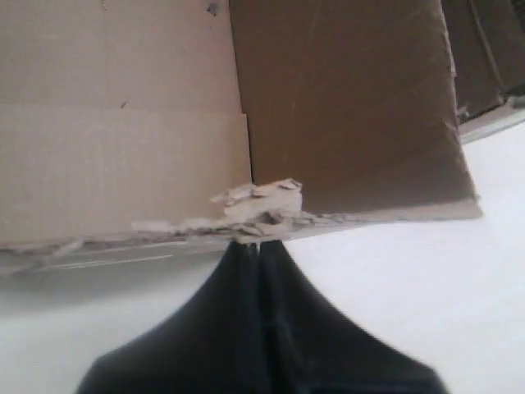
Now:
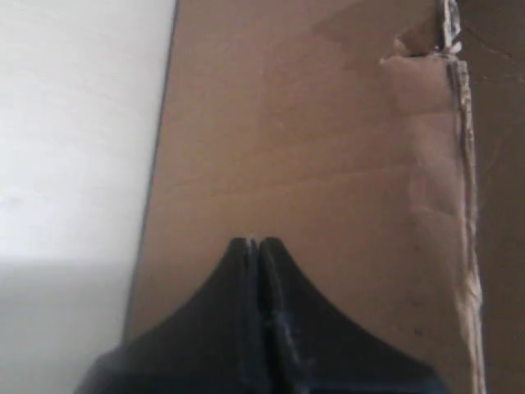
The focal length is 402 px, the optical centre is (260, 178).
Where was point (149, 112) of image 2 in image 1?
out of view
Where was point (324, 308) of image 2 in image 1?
on the gripper
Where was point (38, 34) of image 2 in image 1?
out of view
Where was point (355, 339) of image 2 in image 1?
on the gripper
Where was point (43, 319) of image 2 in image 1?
out of view
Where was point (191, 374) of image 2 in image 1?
on the gripper
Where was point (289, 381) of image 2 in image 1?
on the gripper
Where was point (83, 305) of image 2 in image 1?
out of view
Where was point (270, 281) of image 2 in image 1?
on the gripper
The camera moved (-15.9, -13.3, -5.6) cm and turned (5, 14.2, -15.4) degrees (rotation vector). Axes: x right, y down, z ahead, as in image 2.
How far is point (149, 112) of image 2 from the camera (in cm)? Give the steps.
In image 1: out of view, so can't triangulate
Depth by eye ≈ 27.4 cm
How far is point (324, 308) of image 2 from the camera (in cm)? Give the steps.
In image 1: it moves with the camera, so can't triangulate
Depth by eye ≈ 8.0 cm
